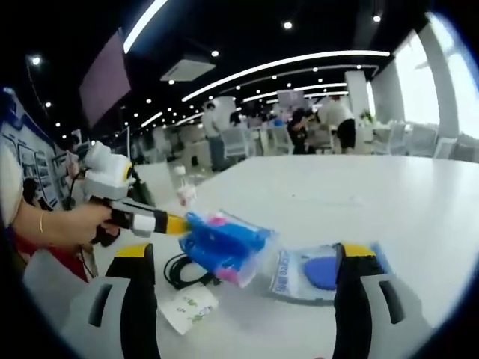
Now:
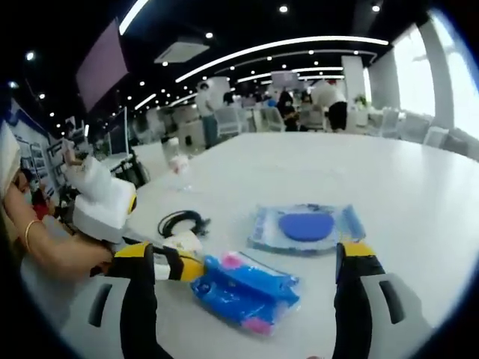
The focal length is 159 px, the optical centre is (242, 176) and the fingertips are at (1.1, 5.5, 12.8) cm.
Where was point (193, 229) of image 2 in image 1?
[204, 278]
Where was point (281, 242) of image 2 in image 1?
[307, 293]
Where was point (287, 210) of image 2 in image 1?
[312, 253]
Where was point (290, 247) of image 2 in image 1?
[317, 298]
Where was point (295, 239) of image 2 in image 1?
[321, 288]
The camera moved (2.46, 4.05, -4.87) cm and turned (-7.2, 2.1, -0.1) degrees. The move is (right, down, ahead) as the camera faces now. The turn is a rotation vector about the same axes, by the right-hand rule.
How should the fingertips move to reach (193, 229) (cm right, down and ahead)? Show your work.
Same point in image 1: (204, 278)
Lens distortion: too large to triangulate
Estimated depth ≈ 30.8 cm
Right of the camera ≈ -10.3 cm
Down from the camera ≈ 11.2 cm
From the fingertips = (right, down, depth) - fingertips = (-10.3, 11.2, 30.8) - (1.1, 5.5, 12.8) = (-11.4, 5.7, 18.0) cm
Is that point where the fingertips would close? no
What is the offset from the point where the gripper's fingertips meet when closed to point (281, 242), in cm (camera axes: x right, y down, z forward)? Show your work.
Same point in image 1: (307, 293)
Lens distortion: too large to triangulate
Estimated depth ≈ 25.2 cm
Right of the camera ≈ 6.7 cm
Down from the camera ≈ 11.4 cm
From the fingertips = (right, down, depth) - fingertips = (6.7, 11.4, 25.2) - (1.1, 5.5, 12.8) = (5.6, 5.9, 12.4) cm
Is that point where the fingertips would close? no
